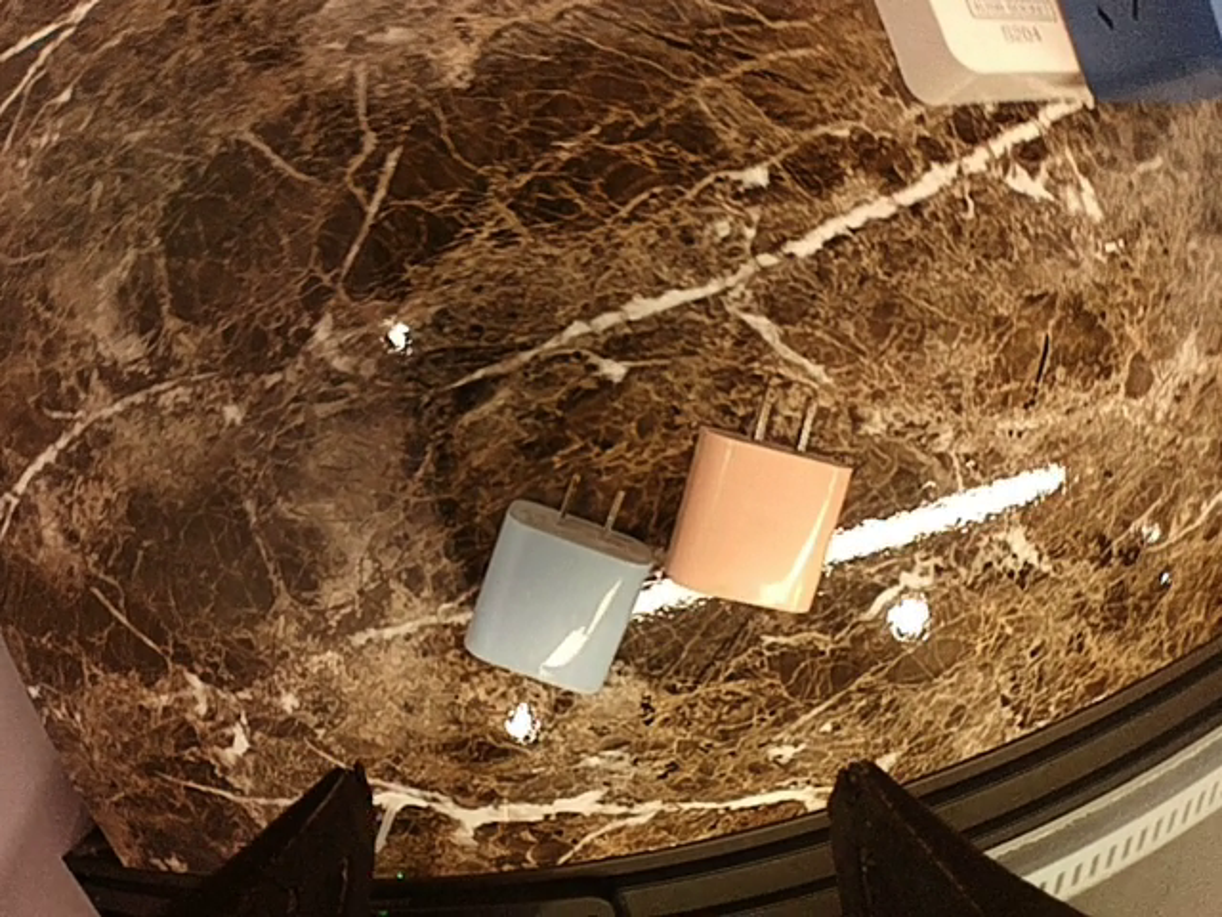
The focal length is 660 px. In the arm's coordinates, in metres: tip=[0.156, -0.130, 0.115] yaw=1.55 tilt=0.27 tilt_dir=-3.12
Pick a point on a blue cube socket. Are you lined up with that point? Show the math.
Blue cube socket: pixel (566, 577)
Going straight down, the gripper lands at: (610, 619)
Error right in the image: about -0.011 m
Error up in the image: about 0.013 m
Image right, in the arm's axes = (cos(yaw), sin(yaw)) = (cos(1.55), sin(1.55)) = (0.021, 1.000)
Image up, in the arm's axes = (-sin(yaw), cos(yaw)) = (-1.000, 0.021)
Move = error right * image right + error up * image up = -0.011 * (0.021, 1.000) + 0.013 * (-1.000, 0.021) = (-0.013, -0.011) m
Target = tip + move = (0.156, -0.130) + (-0.013, -0.011) = (0.143, -0.141) m
Length of the move = sqrt((-0.013)^2 + (-0.011)^2) = 0.017 m
Lined up (within 0.02 m)? 0.017 < 0.02, so yes
